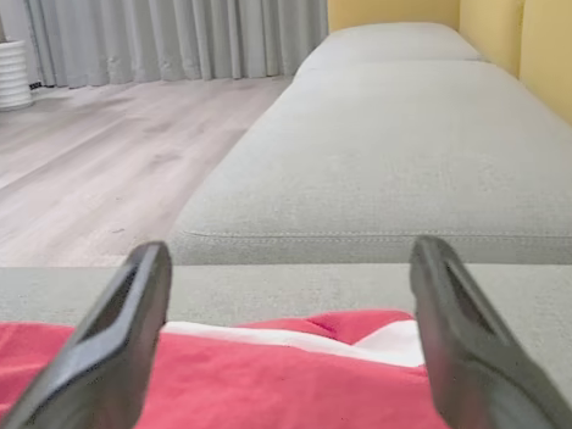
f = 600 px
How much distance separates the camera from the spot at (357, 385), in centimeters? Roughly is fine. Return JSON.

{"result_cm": 24}

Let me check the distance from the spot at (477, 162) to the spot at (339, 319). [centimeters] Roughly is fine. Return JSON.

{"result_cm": 47}

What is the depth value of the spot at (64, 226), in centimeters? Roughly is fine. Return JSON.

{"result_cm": 163}

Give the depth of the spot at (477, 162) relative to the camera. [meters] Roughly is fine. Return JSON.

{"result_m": 0.72}

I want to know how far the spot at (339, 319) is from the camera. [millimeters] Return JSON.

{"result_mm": 314}

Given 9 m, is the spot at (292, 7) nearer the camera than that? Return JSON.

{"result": true}

